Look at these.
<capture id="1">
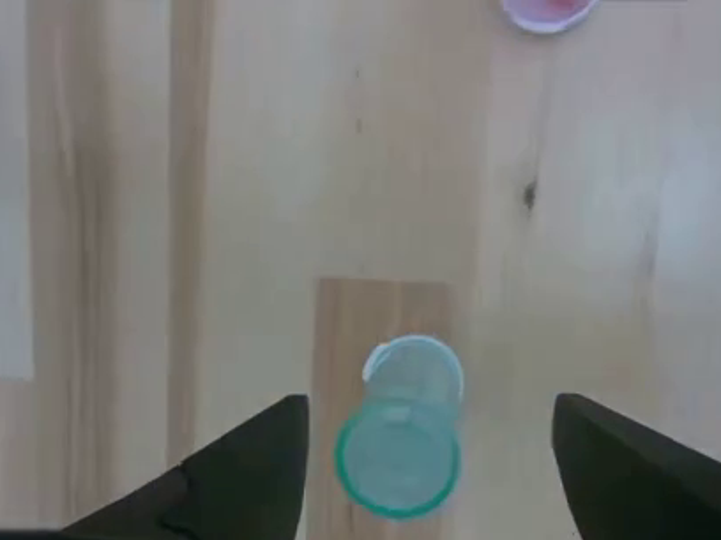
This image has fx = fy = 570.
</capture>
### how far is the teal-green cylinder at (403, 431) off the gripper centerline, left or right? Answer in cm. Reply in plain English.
The off-center distance of the teal-green cylinder at (403, 431) from the gripper centerline is 0.6 centimeters left.

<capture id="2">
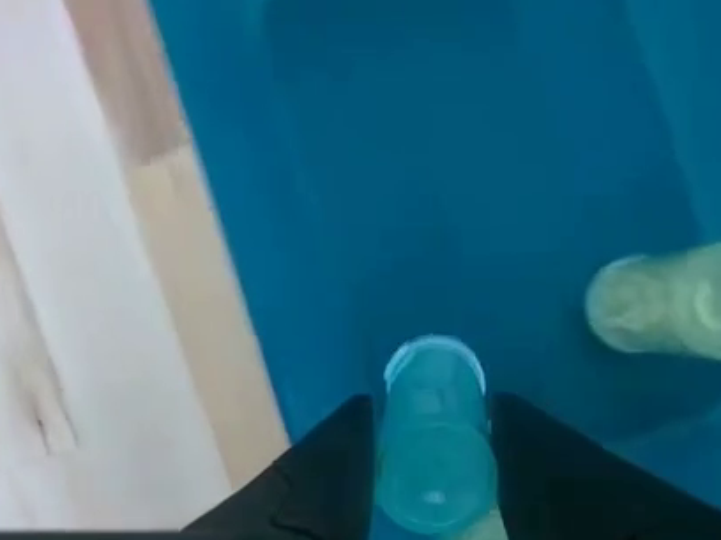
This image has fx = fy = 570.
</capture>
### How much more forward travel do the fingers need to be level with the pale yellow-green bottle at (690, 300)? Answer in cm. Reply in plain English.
Depth-wise, along the approach, the pale yellow-green bottle at (690, 300) lies in front of the fingers by 0.9 centimeters.

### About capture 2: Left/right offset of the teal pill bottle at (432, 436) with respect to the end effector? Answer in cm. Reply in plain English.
The left-right offset of the teal pill bottle at (432, 436) with respect to the end effector is 0.2 centimeters left.

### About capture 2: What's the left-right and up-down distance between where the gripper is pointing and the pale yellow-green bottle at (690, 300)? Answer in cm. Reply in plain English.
The sideways and vertical offset from the gripper's axis to the pale yellow-green bottle at (690, 300) is 5.0 centimeters right and 2.0 centimeters up.

